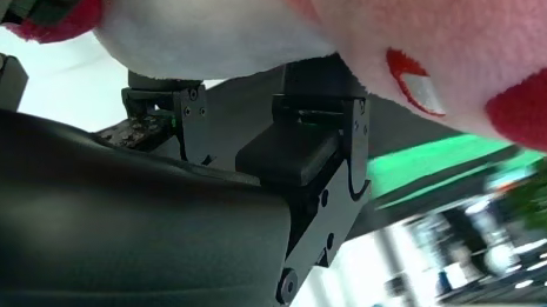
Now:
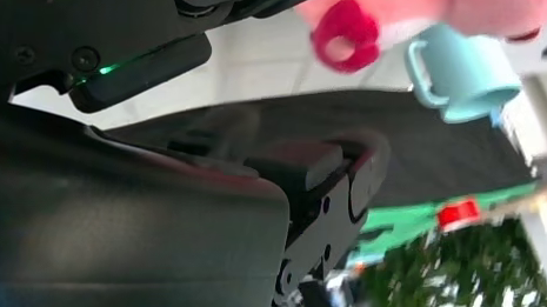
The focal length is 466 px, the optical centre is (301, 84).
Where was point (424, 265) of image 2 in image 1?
out of view
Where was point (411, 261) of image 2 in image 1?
out of view
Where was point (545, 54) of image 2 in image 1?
out of view
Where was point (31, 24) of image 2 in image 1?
on the gripper
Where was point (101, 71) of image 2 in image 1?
on the gripper
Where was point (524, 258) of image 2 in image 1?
out of view
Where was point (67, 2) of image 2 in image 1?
on the gripper
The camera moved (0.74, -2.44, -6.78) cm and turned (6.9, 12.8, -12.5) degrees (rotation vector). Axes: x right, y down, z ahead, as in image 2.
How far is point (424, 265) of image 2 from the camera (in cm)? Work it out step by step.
Same point in image 1: out of view, so can't triangulate
Depth by eye ≈ 323.1 cm
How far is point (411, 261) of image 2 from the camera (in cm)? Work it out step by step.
Same point in image 1: out of view, so can't triangulate
Depth by eye ≈ 326.6 cm
